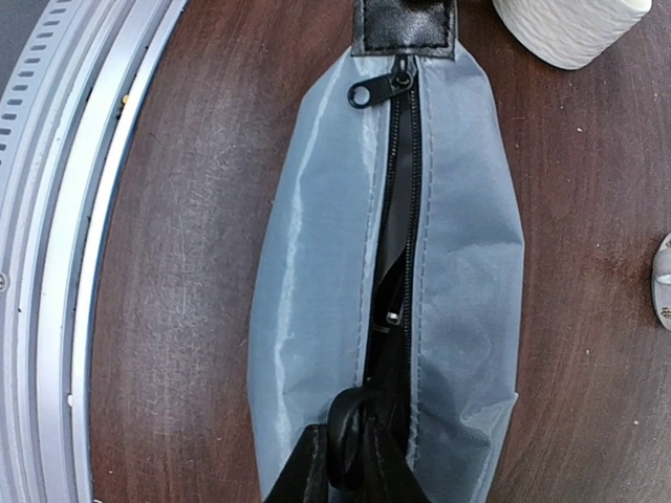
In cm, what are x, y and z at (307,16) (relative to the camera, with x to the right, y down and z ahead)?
(-2.1, -14.7, 19.1)

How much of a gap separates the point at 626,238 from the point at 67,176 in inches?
15.23

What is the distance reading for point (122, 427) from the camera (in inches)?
6.41

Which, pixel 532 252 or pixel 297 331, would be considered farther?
pixel 532 252

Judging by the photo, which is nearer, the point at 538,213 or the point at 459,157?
the point at 459,157

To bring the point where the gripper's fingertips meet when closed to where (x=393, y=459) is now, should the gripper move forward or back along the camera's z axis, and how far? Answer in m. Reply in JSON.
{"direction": "back", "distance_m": 0.021}

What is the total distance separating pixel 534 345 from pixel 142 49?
31.1cm

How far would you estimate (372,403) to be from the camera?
9.1 centimetres

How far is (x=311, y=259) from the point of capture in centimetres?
10.0

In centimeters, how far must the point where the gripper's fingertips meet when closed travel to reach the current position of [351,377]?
1.8

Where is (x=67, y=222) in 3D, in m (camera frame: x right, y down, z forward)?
(-0.159, -0.015, 0.165)

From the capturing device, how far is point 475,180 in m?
0.10

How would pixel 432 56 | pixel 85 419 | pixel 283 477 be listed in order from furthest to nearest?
pixel 85 419 → pixel 432 56 → pixel 283 477

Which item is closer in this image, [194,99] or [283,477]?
[283,477]

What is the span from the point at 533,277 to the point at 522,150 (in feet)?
0.27

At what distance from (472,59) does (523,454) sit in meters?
0.24

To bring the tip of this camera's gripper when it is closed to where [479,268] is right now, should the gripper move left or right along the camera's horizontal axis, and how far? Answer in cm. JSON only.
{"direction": "right", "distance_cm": 4.1}

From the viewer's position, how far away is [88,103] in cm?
17.0

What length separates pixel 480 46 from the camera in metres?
0.20

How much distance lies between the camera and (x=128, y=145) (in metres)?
0.17

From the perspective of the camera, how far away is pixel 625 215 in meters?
0.21

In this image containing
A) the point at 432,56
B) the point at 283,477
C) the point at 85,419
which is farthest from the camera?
the point at 85,419

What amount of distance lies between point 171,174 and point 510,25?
246 millimetres

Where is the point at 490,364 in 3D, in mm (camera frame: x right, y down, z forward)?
(45, 35, 98)

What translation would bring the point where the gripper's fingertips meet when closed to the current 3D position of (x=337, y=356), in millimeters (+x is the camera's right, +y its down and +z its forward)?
(-3, -23, 8)

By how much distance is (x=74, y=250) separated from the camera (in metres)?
0.17

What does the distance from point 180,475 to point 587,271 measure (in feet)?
0.96
